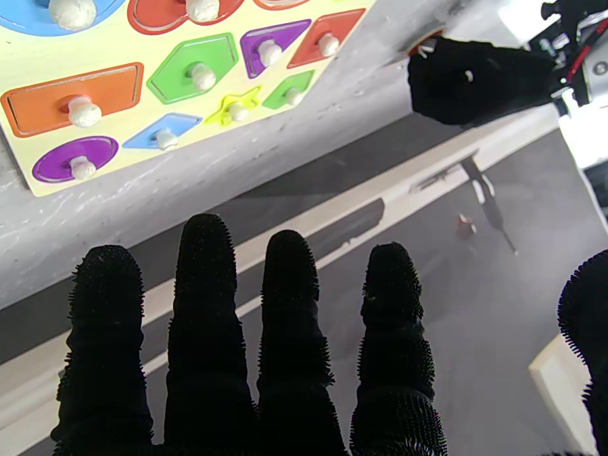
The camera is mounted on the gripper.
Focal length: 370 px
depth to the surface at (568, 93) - 37.4 centimetres.
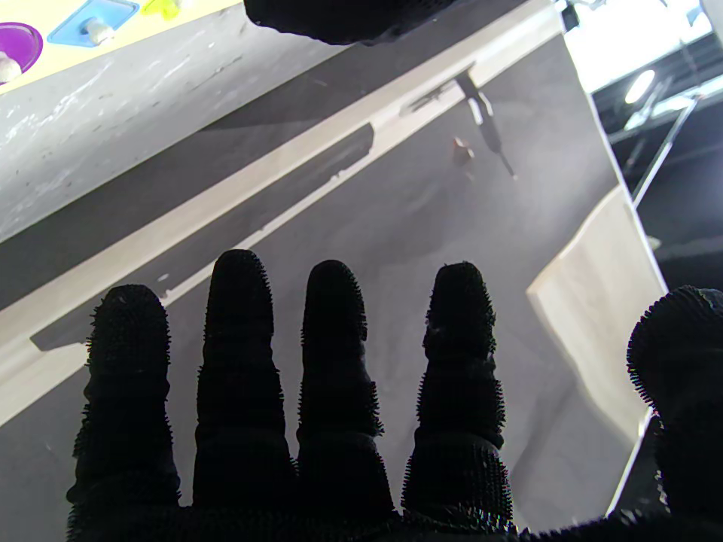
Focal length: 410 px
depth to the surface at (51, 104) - 27.6 centimetres.
